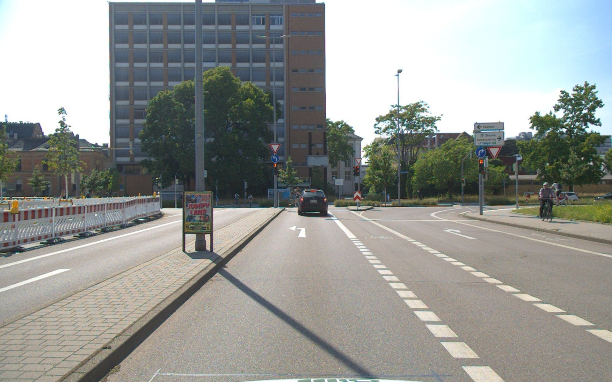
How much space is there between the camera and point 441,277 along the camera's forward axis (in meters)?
9.22

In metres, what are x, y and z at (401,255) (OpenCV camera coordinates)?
(2.15, 1.53, 12.25)

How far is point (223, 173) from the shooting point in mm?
75407

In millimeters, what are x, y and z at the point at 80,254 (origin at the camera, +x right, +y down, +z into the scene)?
(-5534, 1522, 12362)

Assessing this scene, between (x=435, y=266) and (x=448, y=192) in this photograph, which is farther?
(x=448, y=192)

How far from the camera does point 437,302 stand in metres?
7.06

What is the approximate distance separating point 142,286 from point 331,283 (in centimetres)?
296

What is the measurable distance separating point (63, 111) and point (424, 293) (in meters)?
26.4

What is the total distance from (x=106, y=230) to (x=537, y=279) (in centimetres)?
1623

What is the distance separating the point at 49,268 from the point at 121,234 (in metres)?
8.69

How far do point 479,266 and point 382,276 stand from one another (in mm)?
2551

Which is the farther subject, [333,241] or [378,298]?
[333,241]

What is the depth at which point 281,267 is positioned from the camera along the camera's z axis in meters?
9.90

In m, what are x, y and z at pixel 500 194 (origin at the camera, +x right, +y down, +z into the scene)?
(25.46, 0.88, 69.05)

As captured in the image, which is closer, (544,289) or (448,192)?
(544,289)

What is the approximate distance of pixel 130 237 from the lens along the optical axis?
55.7 feet

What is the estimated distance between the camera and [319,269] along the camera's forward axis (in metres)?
9.93

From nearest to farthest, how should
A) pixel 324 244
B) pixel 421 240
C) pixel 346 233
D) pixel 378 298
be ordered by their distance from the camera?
pixel 378 298 → pixel 324 244 → pixel 421 240 → pixel 346 233

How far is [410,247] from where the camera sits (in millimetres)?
13886

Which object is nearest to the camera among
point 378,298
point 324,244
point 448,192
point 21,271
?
point 378,298

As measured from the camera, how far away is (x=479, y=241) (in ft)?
52.0

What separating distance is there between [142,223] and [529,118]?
205ft

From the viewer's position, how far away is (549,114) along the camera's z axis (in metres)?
71.8
